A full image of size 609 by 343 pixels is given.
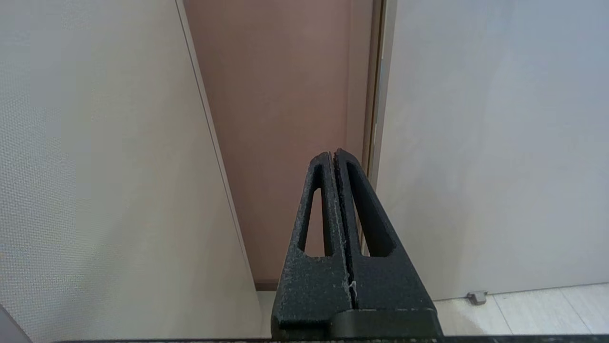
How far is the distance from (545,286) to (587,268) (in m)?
0.109

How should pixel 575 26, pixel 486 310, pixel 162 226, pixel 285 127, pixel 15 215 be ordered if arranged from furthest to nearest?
pixel 486 310 → pixel 285 127 → pixel 575 26 → pixel 162 226 → pixel 15 215

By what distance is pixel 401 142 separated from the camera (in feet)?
1.846

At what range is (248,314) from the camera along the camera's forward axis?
28.50 inches

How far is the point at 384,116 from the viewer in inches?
20.97

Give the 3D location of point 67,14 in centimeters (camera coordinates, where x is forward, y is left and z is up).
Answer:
(22.7, 17.6, 12.0)

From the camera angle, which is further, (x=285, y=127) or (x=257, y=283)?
(x=257, y=283)

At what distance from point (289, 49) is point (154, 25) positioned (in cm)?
24.9

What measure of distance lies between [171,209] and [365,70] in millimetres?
394

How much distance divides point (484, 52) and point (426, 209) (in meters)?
0.327

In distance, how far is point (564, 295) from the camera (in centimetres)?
84.6

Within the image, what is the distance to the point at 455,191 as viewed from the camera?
635mm

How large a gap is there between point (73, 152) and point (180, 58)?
0.754 feet

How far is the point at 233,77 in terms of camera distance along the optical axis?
581mm

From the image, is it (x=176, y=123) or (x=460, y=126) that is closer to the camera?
(x=176, y=123)

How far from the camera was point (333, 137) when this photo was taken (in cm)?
64.9

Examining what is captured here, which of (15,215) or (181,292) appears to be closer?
(15,215)

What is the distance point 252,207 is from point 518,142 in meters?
0.587

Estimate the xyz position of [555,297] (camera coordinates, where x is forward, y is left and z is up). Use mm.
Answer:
(843, -692, -336)

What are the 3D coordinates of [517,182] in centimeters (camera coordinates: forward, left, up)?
(62.0, -43.1, -1.3)

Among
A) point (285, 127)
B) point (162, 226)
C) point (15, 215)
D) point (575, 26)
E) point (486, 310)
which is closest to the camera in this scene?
point (15, 215)

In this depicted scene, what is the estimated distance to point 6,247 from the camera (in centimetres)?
18.0

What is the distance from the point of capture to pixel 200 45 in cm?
54.6
